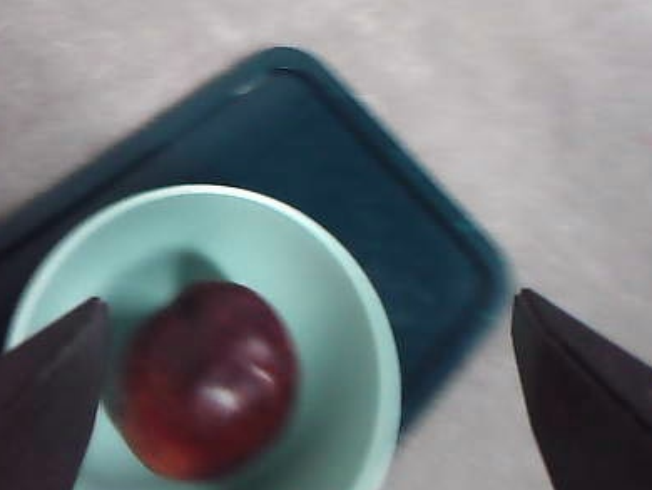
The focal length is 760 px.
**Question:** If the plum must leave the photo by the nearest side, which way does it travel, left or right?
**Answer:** Left.

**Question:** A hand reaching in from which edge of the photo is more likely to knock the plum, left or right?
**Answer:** Left.

